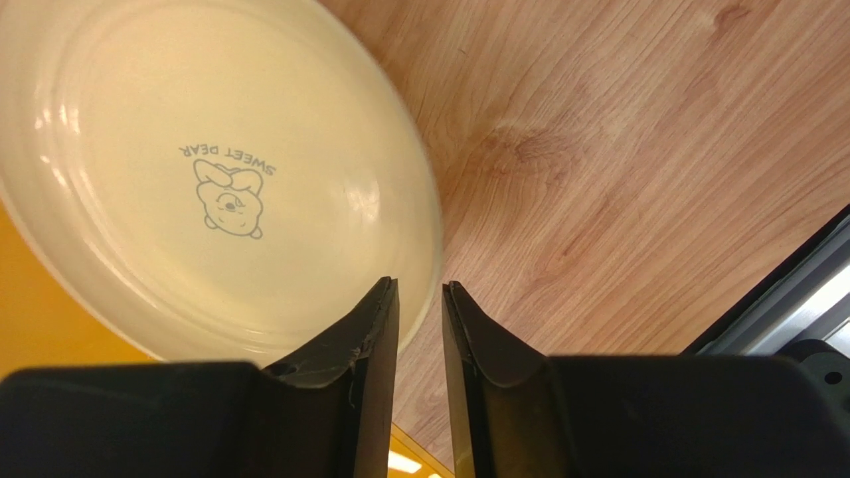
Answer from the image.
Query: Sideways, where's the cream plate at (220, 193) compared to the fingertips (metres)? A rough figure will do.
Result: Maybe 0.09 metres to the left.
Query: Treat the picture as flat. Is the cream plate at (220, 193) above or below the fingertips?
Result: In the picture, the cream plate at (220, 193) is above the fingertips.
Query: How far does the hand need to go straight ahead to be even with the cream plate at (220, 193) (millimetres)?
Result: 61 millimetres from the fingertips.
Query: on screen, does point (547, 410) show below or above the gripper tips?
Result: In the picture, point (547, 410) is below the gripper tips.
